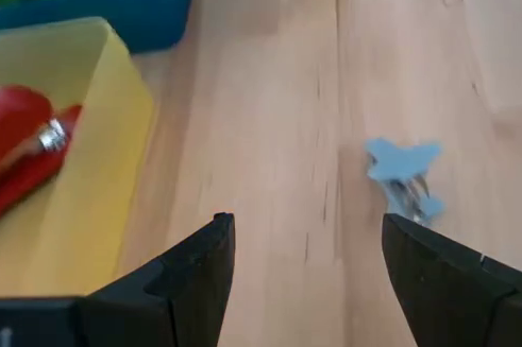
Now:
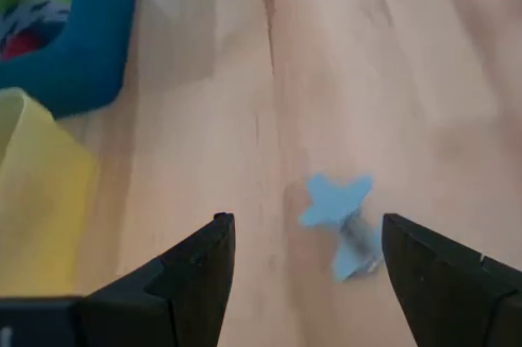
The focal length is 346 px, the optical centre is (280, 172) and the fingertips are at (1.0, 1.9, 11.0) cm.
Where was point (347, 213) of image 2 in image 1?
[414, 174]
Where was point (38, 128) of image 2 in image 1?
[120, 61]
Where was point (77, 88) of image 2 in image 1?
[148, 28]
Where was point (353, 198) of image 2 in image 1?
[420, 162]
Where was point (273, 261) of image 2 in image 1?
[325, 213]
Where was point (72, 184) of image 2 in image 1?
[137, 120]
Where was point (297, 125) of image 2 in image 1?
[357, 91]
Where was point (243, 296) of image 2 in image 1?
[294, 241]
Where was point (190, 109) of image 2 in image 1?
[252, 64]
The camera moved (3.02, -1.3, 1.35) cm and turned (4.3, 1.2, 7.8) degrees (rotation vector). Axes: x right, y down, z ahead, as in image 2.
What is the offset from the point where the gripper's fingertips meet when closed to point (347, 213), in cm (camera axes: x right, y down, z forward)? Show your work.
Same point in image 1: (414, 174)
Lens distortion: small
Without the rotation = (414, 174) rotated by (-4.3, -1.2, -7.8) degrees = (407, 182)
Disparity in x = 407 - 347 = 60 px
Pixels from centre = 407 - 280 = 127 px
Depth = (focal length * move right - pixels from centre * move ahead) / disparity = (346 * 3.02 - 127 * 1.35) / 60 = (1044.92 - 171.45) / 60 = 873.47 / 60 = 14.6 cm
Right of the camera = (x - centre x) * depth / focal length = (347 - 280) * 14.6 / 346 = 2.8 cm
Down from the camera = (y - centre y) * depth / focal length = (213 - 172) * 14.6 / 346 = 1.7 cm
Offset = (right, down, depth) - fingertips = (2.8, 1.7, 14.6) - (1.0, 1.9, 11.0) = (1.8, -0.2, 3.6) cm
Would closing now pinch that exact spot? no
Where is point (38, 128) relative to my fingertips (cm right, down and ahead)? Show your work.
Same point in image 1: (120, 61)
Lens distortion: small
Without the rotation = (120, 61) rotated by (-4.3, -1.2, -7.8) degrees = (102, 111)
Disparity in x = 102 - 38 = 64 px
Pixels from centre = 102 - 280 = -178 px
Depth = (focal length * move right - pixels from centre * move ahead) / disparity = (346 * 3.02 - (-178) * 1.35) / 64 = (1044.92 - (-240.3)) / 64 = 1285.22 / 64 = 20.1 cm
Right of the camera ~ -14.3 cm
Down from the camera ~ -2.5 cm
Offset = (right, down, depth) - fingertips = (-14.3, -2.5, 20.1) - (1.0, 1.9, 11.0) = (-15.3, -4.4, 9.1) cm
Would closing now pinch that exact spot? no
